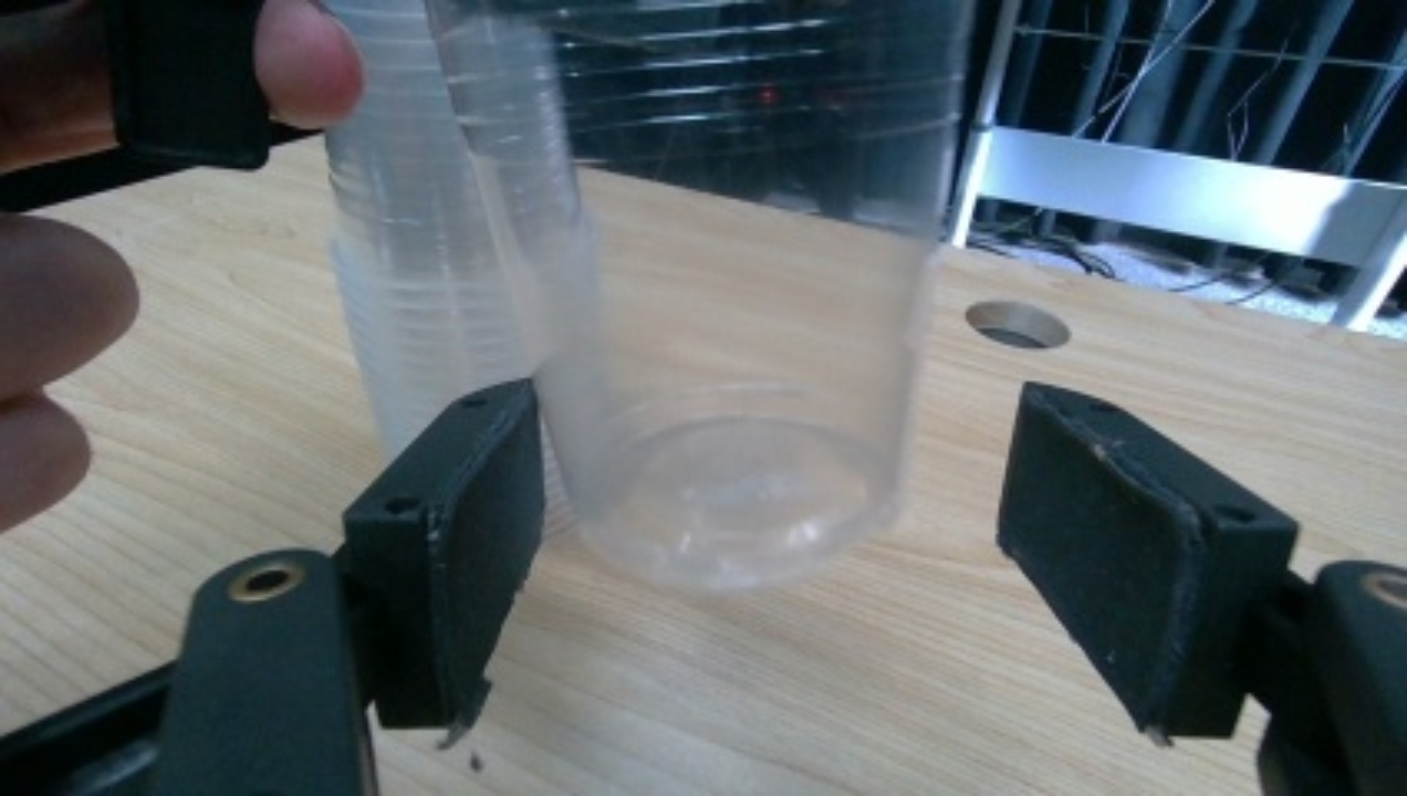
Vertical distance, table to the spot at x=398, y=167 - 11.7cm
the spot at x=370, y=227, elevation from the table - 10.2cm
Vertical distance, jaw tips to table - 10.0cm
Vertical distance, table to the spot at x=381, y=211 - 10.7cm
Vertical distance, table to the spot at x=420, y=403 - 5.4cm
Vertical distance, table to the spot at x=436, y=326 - 8.0cm
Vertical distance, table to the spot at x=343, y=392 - 0.0cm
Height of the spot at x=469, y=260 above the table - 9.7cm
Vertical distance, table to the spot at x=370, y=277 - 9.0cm
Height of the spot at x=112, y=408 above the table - 0.0cm
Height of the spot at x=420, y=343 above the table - 7.4cm
